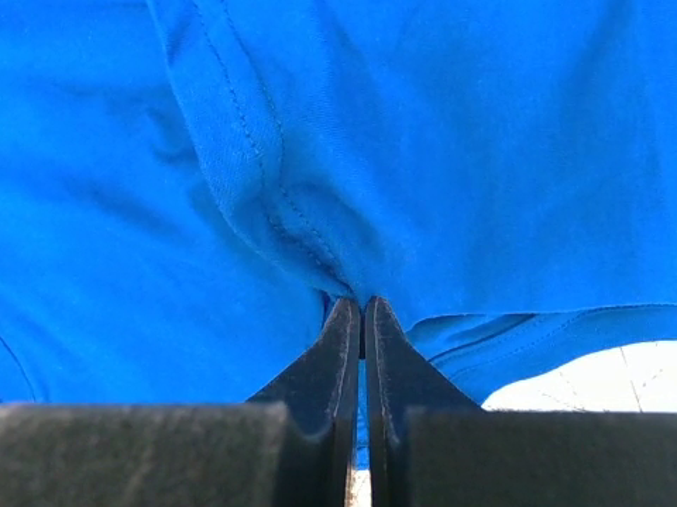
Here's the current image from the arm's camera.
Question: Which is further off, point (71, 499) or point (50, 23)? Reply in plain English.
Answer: When point (71, 499) and point (50, 23) are compared by camera distance, the farther is point (50, 23).

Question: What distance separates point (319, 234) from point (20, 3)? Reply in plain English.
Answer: As the crow flies, point (319, 234) to point (20, 3) is 112 millimeters.

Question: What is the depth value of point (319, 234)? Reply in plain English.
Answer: From where the picture was taken, point (319, 234) is about 168 millimeters away.

